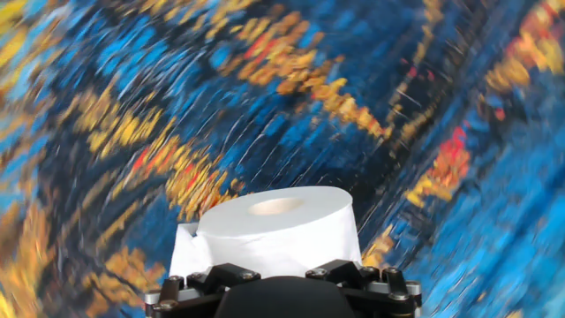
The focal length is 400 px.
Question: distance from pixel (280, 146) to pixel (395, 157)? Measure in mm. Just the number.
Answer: 111

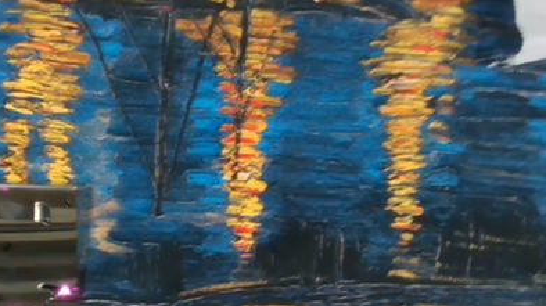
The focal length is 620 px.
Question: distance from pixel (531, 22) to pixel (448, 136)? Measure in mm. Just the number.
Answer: 89

